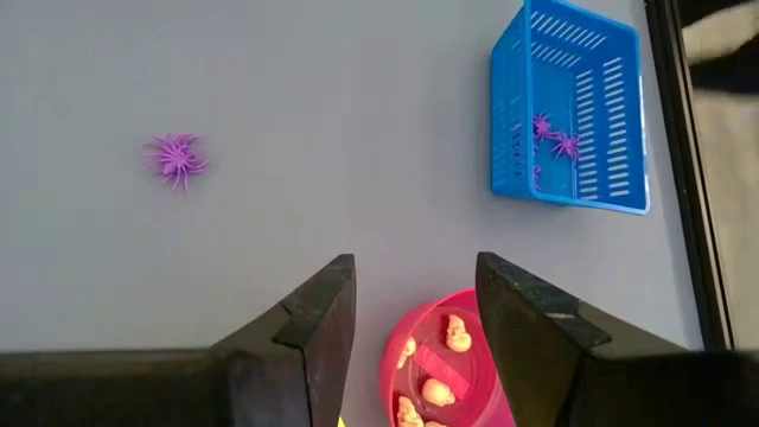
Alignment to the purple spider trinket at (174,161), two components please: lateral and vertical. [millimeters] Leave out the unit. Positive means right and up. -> -128, 6
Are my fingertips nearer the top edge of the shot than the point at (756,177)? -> no
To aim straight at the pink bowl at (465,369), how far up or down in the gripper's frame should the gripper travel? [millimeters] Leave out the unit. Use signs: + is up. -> -141
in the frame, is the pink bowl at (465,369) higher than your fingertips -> no
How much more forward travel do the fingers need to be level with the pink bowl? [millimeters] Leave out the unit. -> 119
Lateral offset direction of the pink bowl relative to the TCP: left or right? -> right
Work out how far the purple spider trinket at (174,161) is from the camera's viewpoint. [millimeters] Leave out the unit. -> 219
